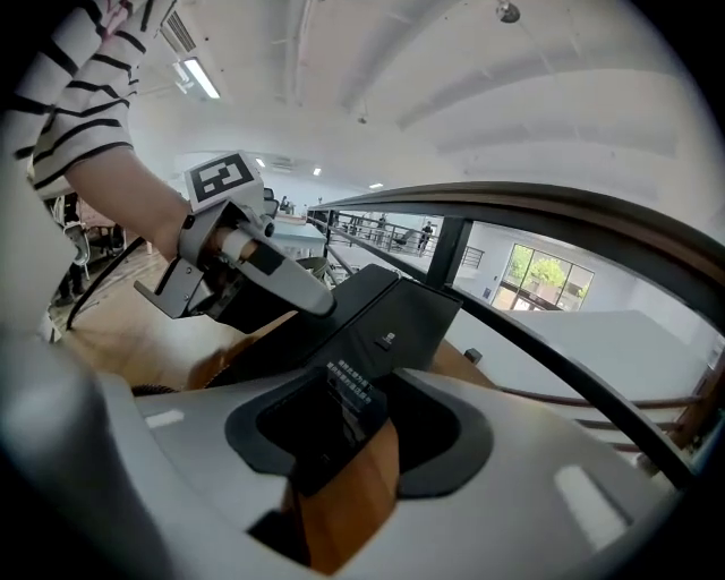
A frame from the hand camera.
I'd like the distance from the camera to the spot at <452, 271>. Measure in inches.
~14.0in
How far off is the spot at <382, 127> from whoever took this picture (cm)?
~332.5cm
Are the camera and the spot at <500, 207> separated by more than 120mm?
Yes
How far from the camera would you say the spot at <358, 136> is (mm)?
~3465mm
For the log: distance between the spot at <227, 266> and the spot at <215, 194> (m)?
~0.062m
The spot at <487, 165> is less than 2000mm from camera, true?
No
